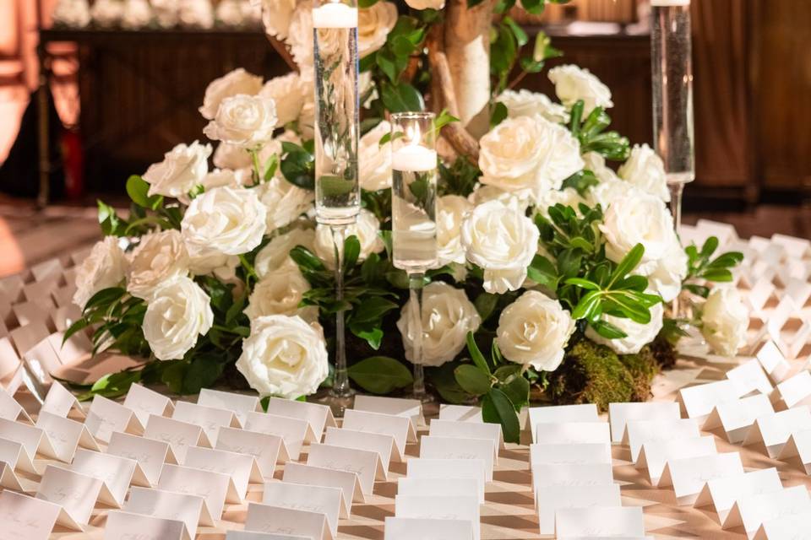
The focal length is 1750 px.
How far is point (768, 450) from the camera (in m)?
1.853
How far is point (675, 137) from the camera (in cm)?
229.4
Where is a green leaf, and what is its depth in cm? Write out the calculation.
Position in the image: (380, 375)
Edges: (347, 370), (412, 377)
Size in pixels = sqrt((412 - 347)^2 + (377 - 370)^2) = 65 px
Real size ≈ 7.7 cm
Depth = focal length * real size / size in pixels = 1750 * 7.7 / 65 = 207.3 cm
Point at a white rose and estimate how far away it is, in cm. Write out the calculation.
Position in the image: (528, 155)
Edges: (479, 157), (579, 153)
Size in pixels = sqrt((579 - 479)^2 + (157 - 153)^2) = 100 px
Real size ≈ 11.8 cm
Depth = focal length * real size / size in pixels = 1750 * 11.8 / 100 = 206.5 cm
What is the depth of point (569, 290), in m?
2.052
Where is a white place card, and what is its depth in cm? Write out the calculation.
Position in the image: (736, 490)
Edges: (693, 504), (778, 475)
Size in pixels = sqrt((778 - 693)^2 + (504 - 475)^2) = 90 px
Real size ≈ 8.7 cm
Depth = focal length * real size / size in pixels = 1750 * 8.7 / 90 = 169.2 cm
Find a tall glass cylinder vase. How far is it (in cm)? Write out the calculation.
Position in the image: (414, 221)
Edges: (411, 112), (419, 398)
Size in pixels = sqrt((419 - 411)^2 + (398 - 112)^2) = 286 px
Real size ≈ 31.8 cm
Depth = focal length * real size / size in pixels = 1750 * 31.8 / 286 = 194.6 cm
